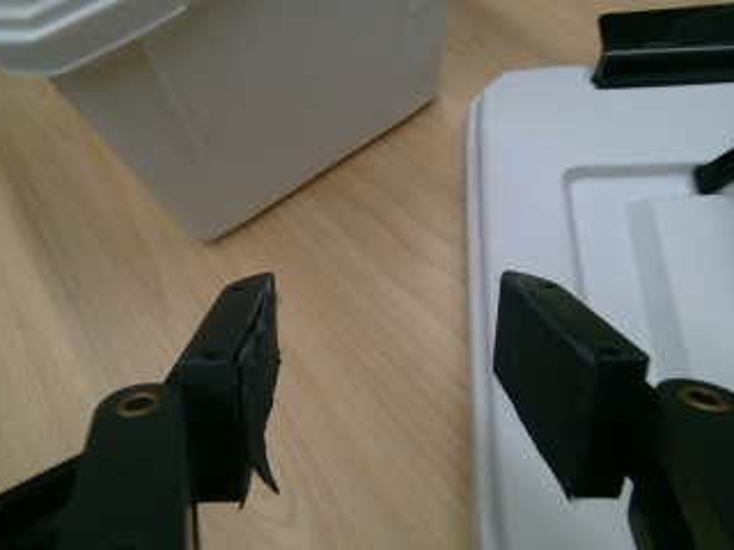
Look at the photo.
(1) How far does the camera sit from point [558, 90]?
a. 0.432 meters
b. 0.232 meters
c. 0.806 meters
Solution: b
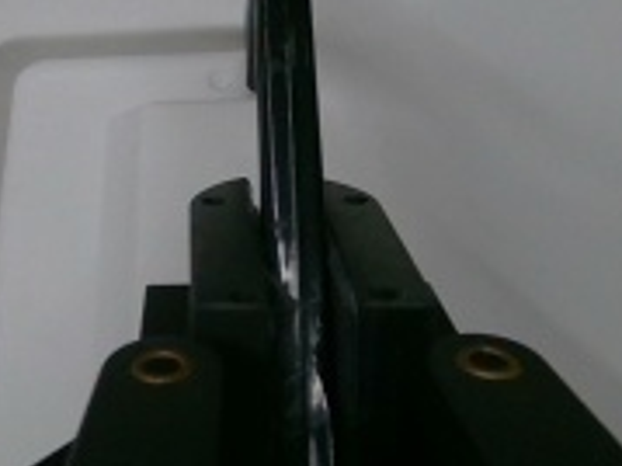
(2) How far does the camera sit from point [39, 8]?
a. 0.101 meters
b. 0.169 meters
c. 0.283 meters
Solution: b
